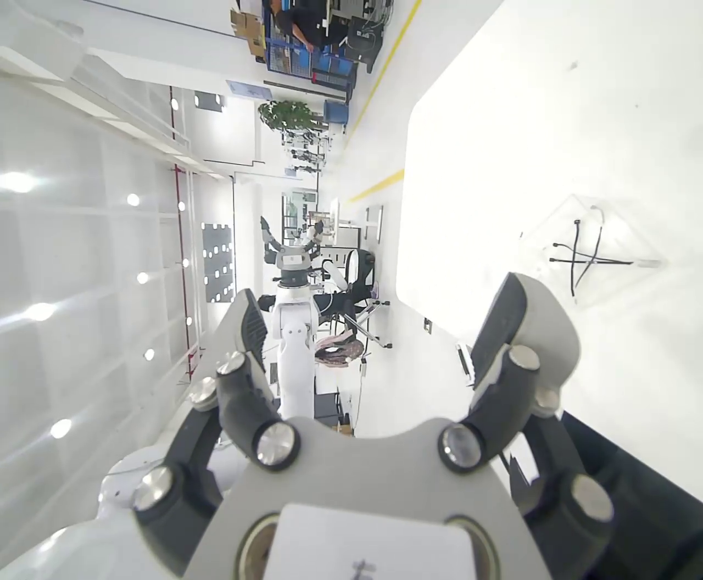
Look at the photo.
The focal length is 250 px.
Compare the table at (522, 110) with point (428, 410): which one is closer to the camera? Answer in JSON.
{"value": "table at (522, 110)"}
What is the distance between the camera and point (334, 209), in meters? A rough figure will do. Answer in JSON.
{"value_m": 3.1}
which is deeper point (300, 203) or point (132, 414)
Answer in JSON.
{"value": "point (300, 203)"}
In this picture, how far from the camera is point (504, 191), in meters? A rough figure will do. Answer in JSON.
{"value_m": 0.4}
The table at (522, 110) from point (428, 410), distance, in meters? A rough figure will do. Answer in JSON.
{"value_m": 2.0}
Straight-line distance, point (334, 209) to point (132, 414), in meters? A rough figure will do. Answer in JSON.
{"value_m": 5.3}
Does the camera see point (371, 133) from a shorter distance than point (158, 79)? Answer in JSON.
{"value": true}
